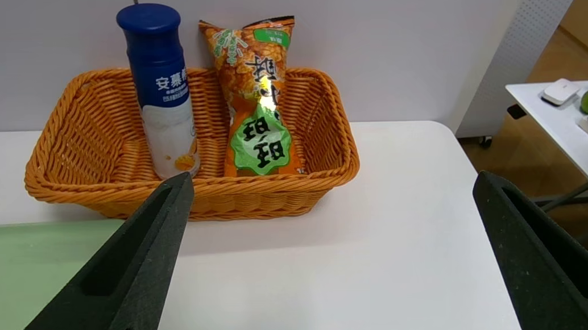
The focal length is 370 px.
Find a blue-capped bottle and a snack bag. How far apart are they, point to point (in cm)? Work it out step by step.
Blue-capped bottle: at (161, 95), depth ≈ 32.5 cm
Snack bag: at (259, 100), depth ≈ 36.6 cm
Gap in the image plane ≈ 8.2 cm
Depth gap = 36.6 - 32.5 = 4.1 cm
Straight-line distance = sqrt(gap in the image plane^2 + depth gap^2) = sqrt(8.2^2 + 4.1^2) = 9.2 cm
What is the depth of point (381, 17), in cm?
42.0
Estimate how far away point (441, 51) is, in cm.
46.3
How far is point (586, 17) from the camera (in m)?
2.51
